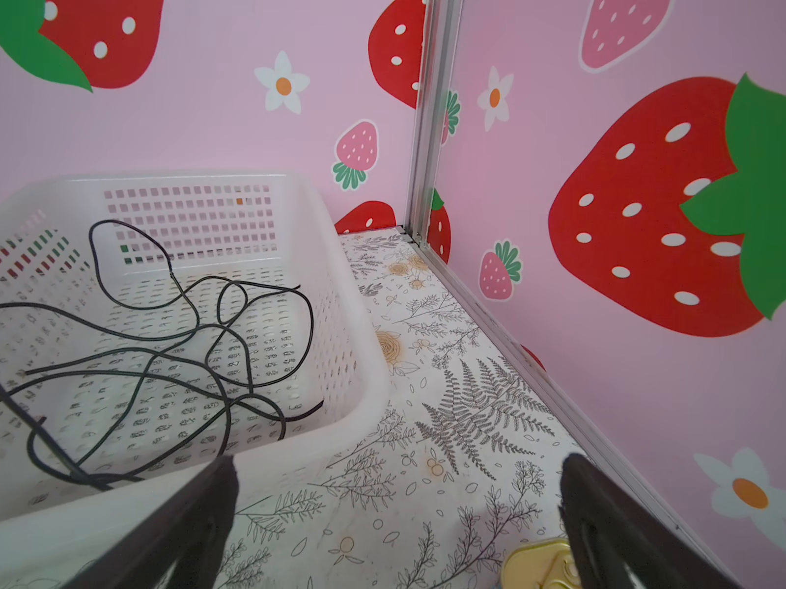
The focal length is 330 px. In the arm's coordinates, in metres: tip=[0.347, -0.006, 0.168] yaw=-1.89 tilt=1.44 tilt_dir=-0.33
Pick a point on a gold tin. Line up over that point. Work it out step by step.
Gold tin: pixel (540, 563)
Where the gripper would land: below the picture
Error right in the picture ≈ 0.083 m
Error up in the picture ≈ 0.015 m
Picture right, in the arm's axes = (cos(yaw), sin(yaw)) = (cos(-1.89), sin(-1.89)) = (-0.314, -0.949)
Picture up, in the arm's axes = (-sin(yaw), cos(yaw)) = (0.949, -0.314)
Move = error right * picture right + error up * picture up = 0.083 * (-0.314, -0.949) + 0.015 * (0.949, -0.314) = (-0.012, -0.083) m
Target = tip + move = (0.347, -0.006) + (-0.012, -0.083) = (0.335, -0.089) m
Length of the move = sqrt((-0.012)^2 + (-0.083)^2) = 0.084 m
Lined up already (within 0.02 m)? 0.084 >= 0.02, so no
